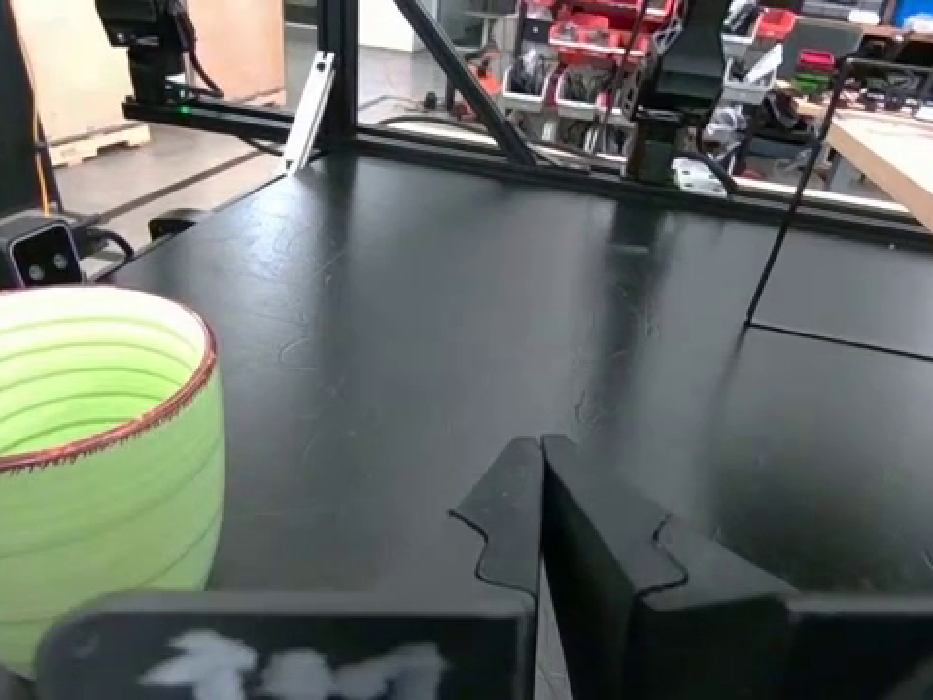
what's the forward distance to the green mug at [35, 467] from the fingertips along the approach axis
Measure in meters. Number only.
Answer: 0.020
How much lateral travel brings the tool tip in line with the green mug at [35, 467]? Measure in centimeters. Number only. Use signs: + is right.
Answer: -10.4
